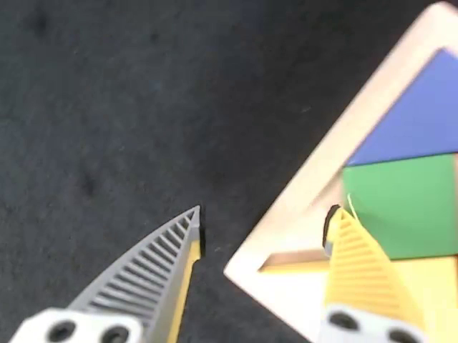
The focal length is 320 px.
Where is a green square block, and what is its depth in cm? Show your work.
Location: (403, 199)
Opposite edges: (398, 160), (406, 258)
Size in the image = √((406 - 398)² + (258 - 160)²) = 98 px
Actual size ≈ 3.6 cm
Distance from the camera = focal length × actual size / size in the image = 320 × 3.6 / 98 = 11.8 cm
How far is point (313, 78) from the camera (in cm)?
12.2
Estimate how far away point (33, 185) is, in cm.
15.2
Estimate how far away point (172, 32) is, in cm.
13.1
